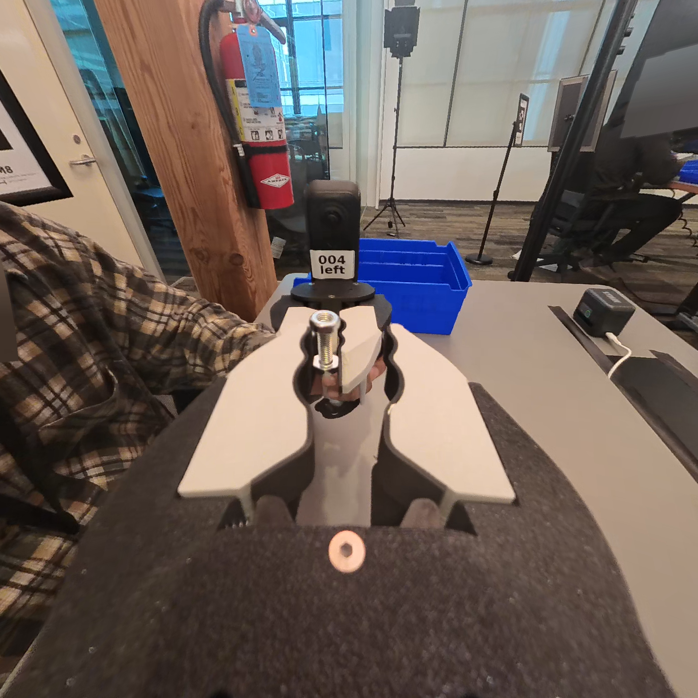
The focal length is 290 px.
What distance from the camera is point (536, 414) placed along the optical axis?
0.380 metres

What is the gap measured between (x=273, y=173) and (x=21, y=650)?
786mm

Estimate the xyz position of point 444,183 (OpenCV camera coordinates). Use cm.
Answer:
(148.5, -257.7, 455.8)

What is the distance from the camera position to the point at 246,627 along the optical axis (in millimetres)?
41

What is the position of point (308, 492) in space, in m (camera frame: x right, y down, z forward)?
(-0.042, 0.148, 0.302)

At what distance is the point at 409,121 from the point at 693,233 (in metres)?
3.724

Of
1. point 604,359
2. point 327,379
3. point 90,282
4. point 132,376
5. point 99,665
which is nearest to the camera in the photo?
point 99,665

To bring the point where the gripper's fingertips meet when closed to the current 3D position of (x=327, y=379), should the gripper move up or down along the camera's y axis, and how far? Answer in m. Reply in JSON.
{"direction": "down", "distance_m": 0.035}

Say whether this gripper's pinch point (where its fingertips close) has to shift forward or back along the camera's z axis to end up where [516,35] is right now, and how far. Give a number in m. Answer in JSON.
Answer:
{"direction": "forward", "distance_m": 3.442}

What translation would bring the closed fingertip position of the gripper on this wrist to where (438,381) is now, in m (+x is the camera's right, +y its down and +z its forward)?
(0.029, 0.020, -0.051)

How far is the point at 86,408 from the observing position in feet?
1.032

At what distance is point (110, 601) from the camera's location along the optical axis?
0.046 metres

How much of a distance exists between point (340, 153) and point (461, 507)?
5.008 m

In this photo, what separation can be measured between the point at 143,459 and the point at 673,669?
360mm

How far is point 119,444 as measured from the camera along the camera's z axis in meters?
0.347

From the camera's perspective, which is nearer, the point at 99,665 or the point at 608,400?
the point at 99,665

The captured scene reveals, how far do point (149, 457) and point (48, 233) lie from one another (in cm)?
40.2

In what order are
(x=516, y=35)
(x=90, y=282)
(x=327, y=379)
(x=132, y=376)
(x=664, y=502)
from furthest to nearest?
(x=516, y=35) → (x=132, y=376) → (x=90, y=282) → (x=664, y=502) → (x=327, y=379)

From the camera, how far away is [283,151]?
2.182ft

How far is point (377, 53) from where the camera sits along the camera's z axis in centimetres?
355.1

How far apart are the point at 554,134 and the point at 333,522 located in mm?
2157

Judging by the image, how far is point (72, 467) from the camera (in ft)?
0.995

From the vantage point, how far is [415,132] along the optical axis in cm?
424.4

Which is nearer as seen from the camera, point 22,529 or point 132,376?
point 22,529

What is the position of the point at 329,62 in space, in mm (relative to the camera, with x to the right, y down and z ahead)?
(-242, -3631, 3709)

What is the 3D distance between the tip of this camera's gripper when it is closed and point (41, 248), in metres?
0.371

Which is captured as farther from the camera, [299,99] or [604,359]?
[299,99]
